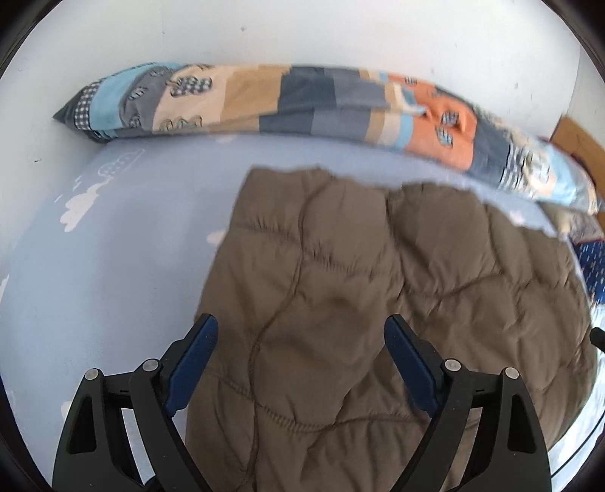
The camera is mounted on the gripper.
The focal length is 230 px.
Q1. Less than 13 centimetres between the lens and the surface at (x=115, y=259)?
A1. No

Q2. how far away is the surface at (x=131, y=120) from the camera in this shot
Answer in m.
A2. The depth is 0.355 metres.

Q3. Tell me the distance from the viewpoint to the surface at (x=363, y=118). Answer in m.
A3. The camera is 0.396 metres from the surface at (x=363, y=118).

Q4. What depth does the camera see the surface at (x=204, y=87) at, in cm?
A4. I'd say 37.3 centimetres.

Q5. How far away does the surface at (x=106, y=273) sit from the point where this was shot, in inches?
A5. I'd estimate 8.8 inches.

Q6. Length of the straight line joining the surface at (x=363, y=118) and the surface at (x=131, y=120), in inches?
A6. It comes to 20.1 inches.

